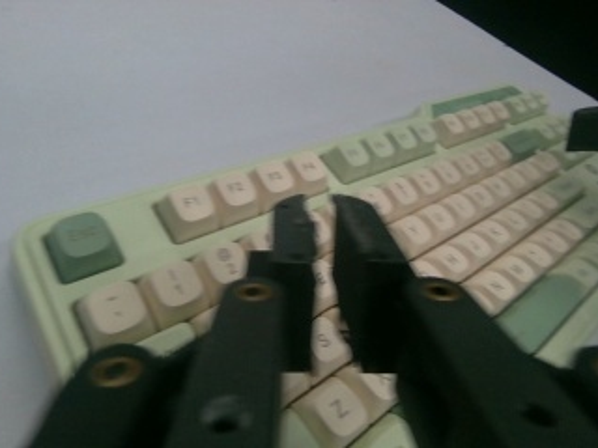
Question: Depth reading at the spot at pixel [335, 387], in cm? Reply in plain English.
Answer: The spot at pixel [335, 387] sits about 12 cm away.

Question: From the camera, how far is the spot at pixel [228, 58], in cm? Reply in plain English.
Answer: About 30 cm from the camera.

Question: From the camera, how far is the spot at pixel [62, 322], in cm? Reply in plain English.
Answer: Somewhere near 11 cm.

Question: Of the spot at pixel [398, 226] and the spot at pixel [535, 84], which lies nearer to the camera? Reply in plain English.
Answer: the spot at pixel [398, 226]

